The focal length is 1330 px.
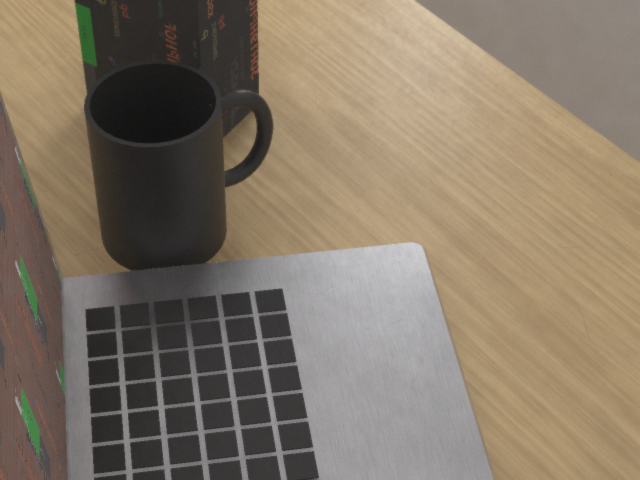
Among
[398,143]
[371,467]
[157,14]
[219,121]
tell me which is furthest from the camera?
[398,143]

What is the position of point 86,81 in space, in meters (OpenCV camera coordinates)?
(-0.153, -0.104, 0.876)

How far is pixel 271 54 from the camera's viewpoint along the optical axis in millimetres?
932

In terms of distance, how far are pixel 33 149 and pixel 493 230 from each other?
0.977 ft

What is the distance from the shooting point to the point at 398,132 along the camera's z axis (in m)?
0.876

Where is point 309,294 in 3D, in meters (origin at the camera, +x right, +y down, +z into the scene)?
(-0.006, 0.031, 0.756)

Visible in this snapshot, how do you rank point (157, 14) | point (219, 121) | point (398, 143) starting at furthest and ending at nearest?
point (398, 143) > point (157, 14) > point (219, 121)

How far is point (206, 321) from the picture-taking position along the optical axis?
0.740 meters

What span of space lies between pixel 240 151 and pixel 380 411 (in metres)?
0.233

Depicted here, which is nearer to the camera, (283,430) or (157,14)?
(283,430)

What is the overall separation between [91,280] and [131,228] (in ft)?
0.124

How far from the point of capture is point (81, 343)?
72.7 centimetres

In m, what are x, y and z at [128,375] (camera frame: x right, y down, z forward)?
(-0.102, 0.072, 0.711)

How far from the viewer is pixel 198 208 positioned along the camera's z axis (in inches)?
29.69

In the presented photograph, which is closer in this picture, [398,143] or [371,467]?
[371,467]

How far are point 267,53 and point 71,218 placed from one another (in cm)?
20.4

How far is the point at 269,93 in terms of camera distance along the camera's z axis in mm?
902

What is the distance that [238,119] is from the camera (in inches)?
34.46

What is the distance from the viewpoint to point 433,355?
72.6 cm

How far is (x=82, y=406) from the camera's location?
697 mm

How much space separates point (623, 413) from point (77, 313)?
30.4 centimetres

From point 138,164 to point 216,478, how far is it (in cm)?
17.5
